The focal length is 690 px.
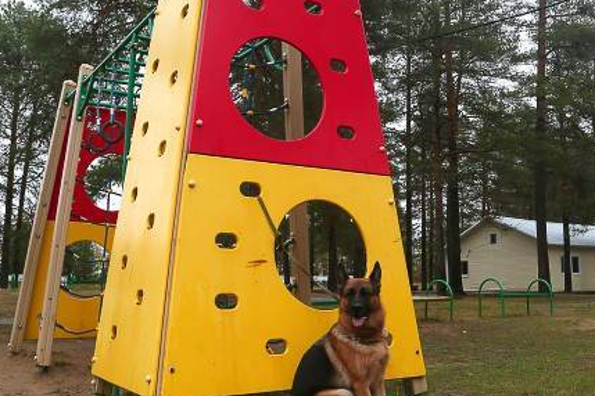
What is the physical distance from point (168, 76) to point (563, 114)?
21.4m

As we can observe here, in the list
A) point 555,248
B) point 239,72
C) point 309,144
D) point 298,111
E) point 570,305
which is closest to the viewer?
point 309,144

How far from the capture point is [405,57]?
23982mm

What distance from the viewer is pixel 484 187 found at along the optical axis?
90.6ft

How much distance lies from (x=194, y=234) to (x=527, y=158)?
19.6m

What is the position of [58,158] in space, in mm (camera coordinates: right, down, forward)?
(-3304, -551, 9846)

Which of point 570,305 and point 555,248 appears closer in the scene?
point 570,305

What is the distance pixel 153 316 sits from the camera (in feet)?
16.8

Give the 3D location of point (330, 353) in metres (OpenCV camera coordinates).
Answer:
(0.24, 1.12, 4.98)

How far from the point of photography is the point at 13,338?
10.0 metres

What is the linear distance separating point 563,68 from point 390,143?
788 centimetres

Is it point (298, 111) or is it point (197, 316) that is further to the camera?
point (298, 111)

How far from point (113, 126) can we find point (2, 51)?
18.7 meters

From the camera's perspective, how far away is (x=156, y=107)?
6099 millimetres

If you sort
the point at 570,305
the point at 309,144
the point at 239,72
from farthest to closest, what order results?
the point at 570,305
the point at 239,72
the point at 309,144

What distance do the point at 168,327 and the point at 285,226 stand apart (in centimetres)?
834

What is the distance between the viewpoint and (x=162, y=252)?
17.1 ft

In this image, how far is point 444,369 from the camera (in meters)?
8.29

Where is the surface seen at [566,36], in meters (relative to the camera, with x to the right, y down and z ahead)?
(9.65, -5.80, 24.33)

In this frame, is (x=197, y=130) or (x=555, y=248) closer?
(x=197, y=130)

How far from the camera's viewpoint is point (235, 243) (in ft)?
17.9

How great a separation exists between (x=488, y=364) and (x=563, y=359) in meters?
1.08

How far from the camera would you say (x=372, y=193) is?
6163 millimetres
